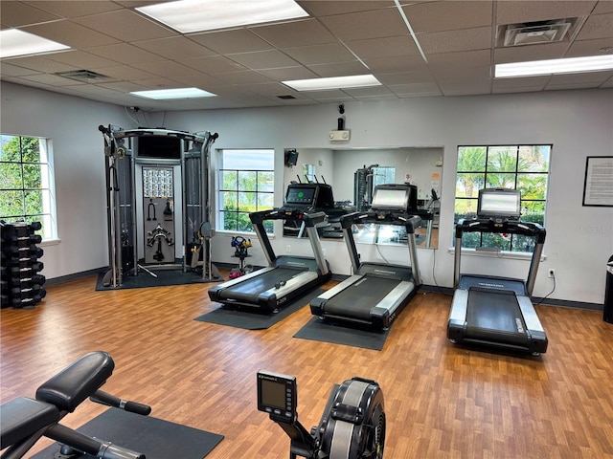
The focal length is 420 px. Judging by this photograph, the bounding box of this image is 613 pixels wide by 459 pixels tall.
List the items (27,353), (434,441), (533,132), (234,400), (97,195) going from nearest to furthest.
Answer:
(434,441) < (234,400) < (27,353) < (533,132) < (97,195)

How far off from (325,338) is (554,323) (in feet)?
9.40

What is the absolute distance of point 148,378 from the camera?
11.5 feet

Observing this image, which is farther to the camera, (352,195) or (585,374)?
(352,195)

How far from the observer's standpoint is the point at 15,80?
5.59 metres

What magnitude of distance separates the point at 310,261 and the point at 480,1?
459cm

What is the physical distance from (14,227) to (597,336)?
23.1ft

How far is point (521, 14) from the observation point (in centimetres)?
303

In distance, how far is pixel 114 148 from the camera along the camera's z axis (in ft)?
20.5

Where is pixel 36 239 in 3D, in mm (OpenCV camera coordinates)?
(-3500, 131, 5406)

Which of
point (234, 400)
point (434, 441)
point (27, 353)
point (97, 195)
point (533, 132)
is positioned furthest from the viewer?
point (97, 195)

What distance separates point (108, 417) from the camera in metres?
2.93

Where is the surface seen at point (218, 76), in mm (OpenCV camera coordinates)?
(-1063, -1864, 5051)

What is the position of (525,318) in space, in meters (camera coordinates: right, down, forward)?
(2.29, 0.94, 4.37)

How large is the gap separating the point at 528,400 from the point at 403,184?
3.87m

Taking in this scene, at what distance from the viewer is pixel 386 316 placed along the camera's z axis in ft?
14.7

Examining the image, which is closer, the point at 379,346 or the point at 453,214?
the point at 379,346

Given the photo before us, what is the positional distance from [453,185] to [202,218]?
4.01 meters

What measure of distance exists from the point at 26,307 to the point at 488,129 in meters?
6.61

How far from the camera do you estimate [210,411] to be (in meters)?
3.03

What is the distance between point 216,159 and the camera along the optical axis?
777cm

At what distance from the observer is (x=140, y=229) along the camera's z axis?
7570 millimetres
